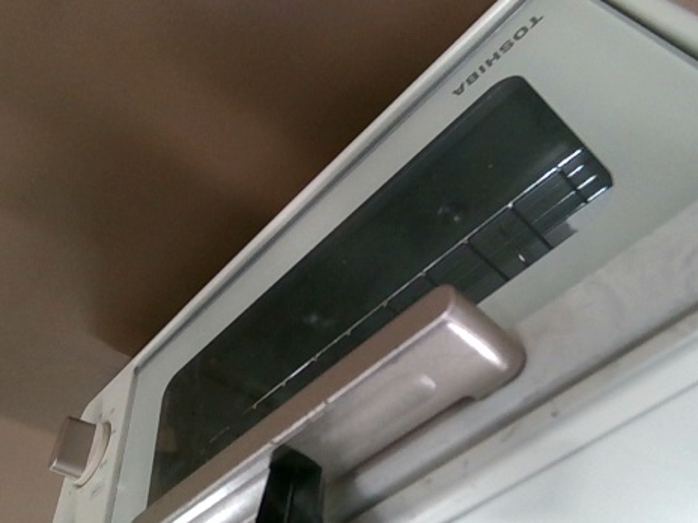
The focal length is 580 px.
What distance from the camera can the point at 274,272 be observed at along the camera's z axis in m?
0.277

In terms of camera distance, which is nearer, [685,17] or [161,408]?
[685,17]

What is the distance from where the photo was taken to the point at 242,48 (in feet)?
0.880

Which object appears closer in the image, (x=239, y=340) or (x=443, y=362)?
(x=443, y=362)

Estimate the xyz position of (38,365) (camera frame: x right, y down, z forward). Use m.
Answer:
(-0.205, 0.069, 0.375)

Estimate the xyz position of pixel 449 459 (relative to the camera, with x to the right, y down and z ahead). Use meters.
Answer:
(0.025, 0.049, 0.141)

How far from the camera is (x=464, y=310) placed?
129mm

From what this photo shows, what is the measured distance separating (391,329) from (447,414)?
1.10 inches

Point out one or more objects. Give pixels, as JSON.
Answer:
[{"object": "oven door", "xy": [349, 284]}]

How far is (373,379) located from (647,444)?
6.6 centimetres

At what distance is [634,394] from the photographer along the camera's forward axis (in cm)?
12.3

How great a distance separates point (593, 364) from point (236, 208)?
0.232 meters

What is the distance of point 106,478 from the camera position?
0.924 feet

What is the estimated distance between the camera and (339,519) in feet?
0.505

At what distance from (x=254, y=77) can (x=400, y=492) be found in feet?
0.673

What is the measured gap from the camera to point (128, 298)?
350mm

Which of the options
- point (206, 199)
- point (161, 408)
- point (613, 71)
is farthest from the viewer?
point (206, 199)

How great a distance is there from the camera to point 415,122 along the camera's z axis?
258mm
